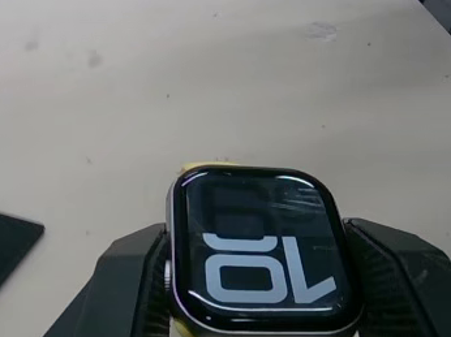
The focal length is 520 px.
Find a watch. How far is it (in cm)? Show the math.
Position in the image: (263, 288)
Edges: (179, 331), (355, 331)
Apparent span = 355 − 179 = 176 px
Real span ≈ 2.9 cm
Depth = focal length × real span ÷ apparent span = 520 × 2.9 ÷ 176 = 8.6 cm
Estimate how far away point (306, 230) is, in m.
0.10
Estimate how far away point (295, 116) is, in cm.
28.6
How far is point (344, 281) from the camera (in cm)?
8.9
